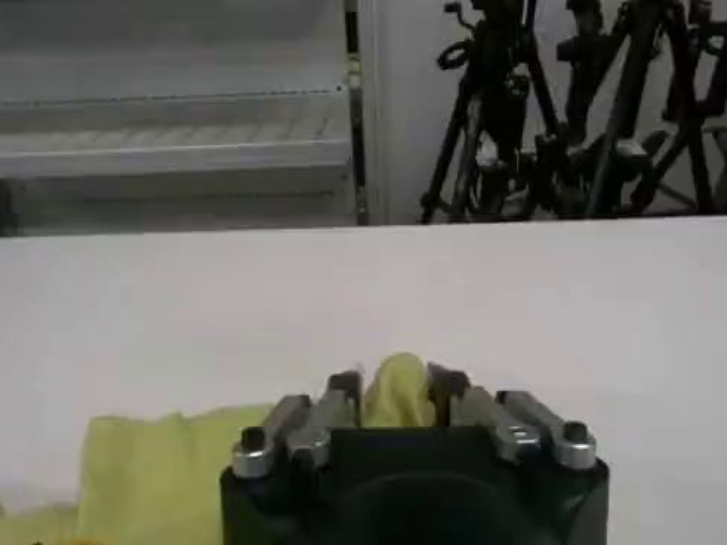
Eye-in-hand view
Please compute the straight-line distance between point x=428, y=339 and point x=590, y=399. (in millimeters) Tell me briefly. Approximately 81 millimetres.
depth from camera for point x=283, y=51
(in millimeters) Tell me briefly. Close to 1089 millimetres.
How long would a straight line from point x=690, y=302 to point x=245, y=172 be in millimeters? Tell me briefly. About 1058 millimetres.
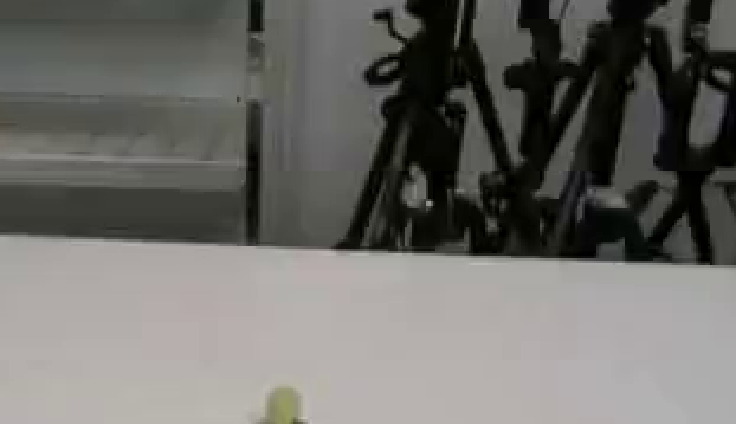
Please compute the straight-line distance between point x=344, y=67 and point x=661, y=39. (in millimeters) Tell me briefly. Approximately 544 millimetres.
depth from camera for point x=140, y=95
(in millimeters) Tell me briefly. Close to 1386 millimetres.
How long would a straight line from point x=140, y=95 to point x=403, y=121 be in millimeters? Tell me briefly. About 544 millimetres.
